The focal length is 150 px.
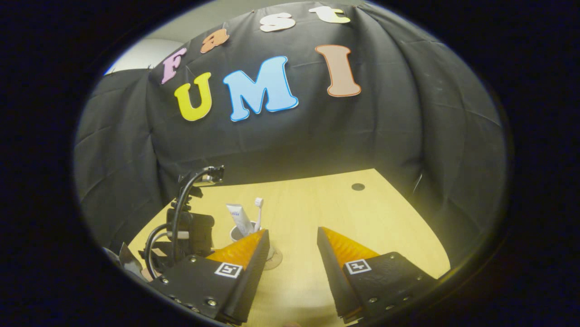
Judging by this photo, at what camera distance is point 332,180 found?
0.63m

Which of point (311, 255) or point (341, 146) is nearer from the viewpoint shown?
point (311, 255)

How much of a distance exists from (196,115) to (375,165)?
103.8cm

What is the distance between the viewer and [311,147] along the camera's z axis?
639 mm

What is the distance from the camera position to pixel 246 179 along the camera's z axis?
0.80 meters

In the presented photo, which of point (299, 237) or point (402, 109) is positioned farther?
point (402, 109)

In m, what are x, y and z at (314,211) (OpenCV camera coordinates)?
(0.081, 0.167, 0.465)

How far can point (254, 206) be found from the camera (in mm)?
557

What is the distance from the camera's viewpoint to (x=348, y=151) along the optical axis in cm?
61.4

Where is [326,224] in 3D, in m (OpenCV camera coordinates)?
(0.110, 0.192, 0.401)

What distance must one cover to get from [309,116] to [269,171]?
0.36 meters

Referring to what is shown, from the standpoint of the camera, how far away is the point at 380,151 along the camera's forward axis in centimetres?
57.8

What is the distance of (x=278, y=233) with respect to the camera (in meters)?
0.40

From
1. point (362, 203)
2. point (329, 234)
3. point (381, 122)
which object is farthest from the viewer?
point (381, 122)

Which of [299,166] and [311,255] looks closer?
[311,255]

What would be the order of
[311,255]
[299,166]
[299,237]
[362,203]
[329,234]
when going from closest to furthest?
[329,234]
[311,255]
[299,237]
[362,203]
[299,166]

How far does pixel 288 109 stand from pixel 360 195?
0.49 metres

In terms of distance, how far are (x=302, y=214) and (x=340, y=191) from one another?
18.7cm

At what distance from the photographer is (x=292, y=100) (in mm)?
556

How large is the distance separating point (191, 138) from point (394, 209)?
3.601ft

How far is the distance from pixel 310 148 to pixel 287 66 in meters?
0.44

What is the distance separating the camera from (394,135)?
523mm

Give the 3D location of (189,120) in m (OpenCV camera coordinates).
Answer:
(-0.632, -0.337, 0.704)
